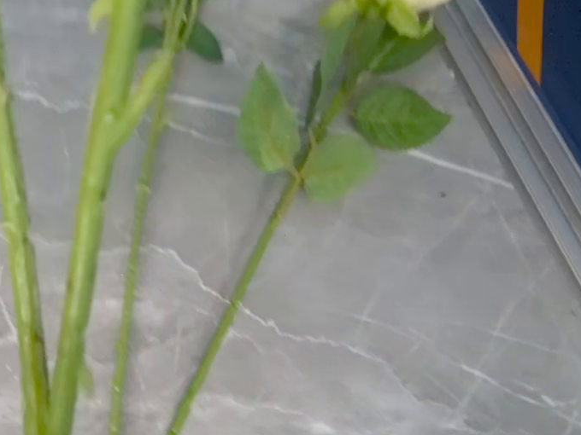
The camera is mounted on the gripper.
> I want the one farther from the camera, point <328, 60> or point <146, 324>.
Looking at point <328, 60> and point <146, 324>, the one further back is point <328, 60>.
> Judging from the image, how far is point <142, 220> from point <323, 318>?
A string stretched from point <142, 220> to point <323, 318> would measure 0.105 meters.
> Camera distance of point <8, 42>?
The depth of point <8, 42> is 0.341 meters.
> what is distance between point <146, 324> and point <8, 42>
A string stretched from point <146, 324> to point <8, 42> would measure 0.196 meters.
